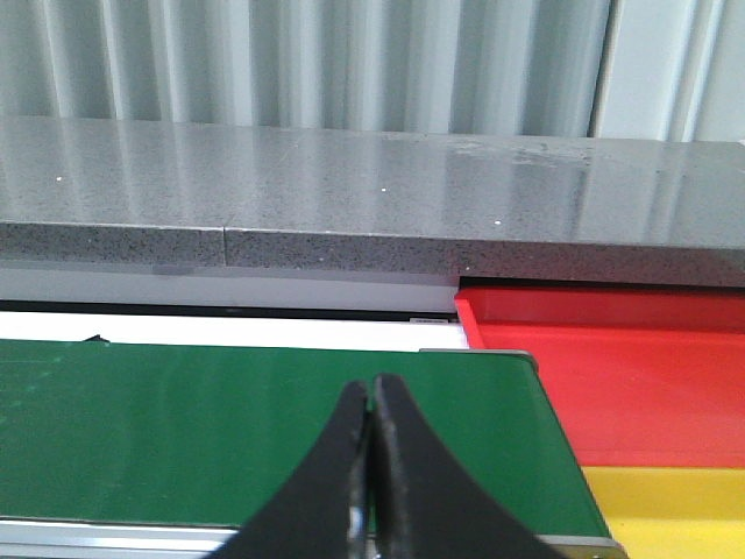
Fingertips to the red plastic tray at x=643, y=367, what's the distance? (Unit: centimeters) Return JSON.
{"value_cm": 45}
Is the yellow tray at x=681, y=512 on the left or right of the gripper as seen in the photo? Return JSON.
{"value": "right"}
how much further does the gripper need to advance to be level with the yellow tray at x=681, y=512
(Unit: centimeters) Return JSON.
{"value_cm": 17}
